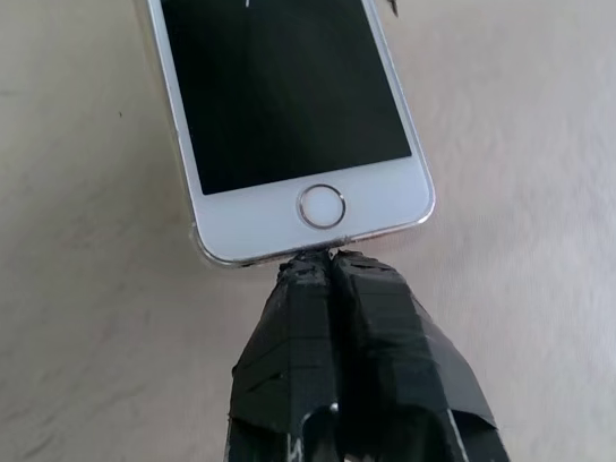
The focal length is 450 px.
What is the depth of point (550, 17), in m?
0.143
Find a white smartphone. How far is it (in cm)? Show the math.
Pixel: (301, 153)
Edge pixels: (171, 118), (392, 66)
Apparent size = √((392 − 171)² + (118 − 66)²) = 227 px
True size ≈ 6.0 cm
Distance = focal length × true size / apparent size = 450 × 6.0 / 227 = 11.9 cm
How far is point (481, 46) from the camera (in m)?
0.136
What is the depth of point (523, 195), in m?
0.132
